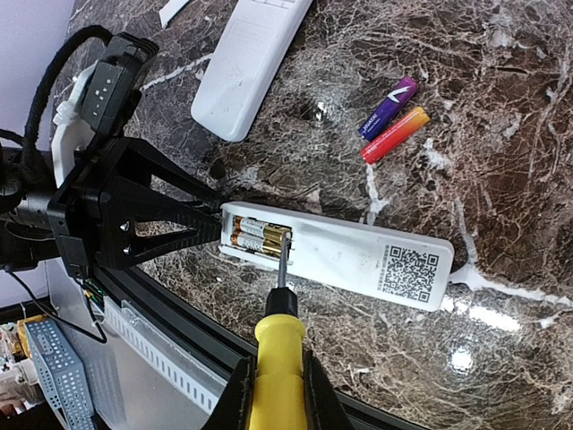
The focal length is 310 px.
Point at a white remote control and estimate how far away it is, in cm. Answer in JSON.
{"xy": [358, 255], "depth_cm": 15.6}
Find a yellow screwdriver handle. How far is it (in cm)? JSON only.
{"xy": [277, 358], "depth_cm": 9.0}
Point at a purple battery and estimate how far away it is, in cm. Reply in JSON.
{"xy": [387, 107], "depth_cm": 15.0}
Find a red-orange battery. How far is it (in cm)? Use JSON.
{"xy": [395, 133], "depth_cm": 15.0}
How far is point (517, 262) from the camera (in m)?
0.127
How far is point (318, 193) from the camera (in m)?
0.189
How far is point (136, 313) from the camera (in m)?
0.330
